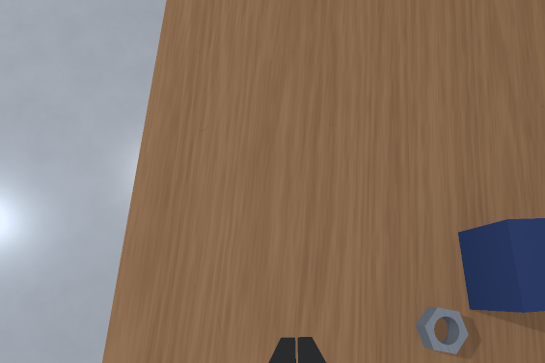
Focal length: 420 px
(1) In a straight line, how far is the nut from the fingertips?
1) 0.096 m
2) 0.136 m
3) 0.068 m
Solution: 1)
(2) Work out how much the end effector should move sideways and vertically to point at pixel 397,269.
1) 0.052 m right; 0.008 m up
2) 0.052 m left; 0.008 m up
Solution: 1)
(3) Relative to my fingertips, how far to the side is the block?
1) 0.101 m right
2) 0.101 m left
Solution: 1)
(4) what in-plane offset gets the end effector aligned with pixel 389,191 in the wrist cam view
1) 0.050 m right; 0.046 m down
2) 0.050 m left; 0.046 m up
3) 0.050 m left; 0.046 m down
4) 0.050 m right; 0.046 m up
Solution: 4)
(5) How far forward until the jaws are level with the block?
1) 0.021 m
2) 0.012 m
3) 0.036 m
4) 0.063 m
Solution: 3)
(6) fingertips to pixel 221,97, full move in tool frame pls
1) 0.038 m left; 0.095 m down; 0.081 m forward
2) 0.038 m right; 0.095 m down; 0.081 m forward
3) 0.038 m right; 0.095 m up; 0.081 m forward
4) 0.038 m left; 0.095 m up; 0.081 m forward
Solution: 4)
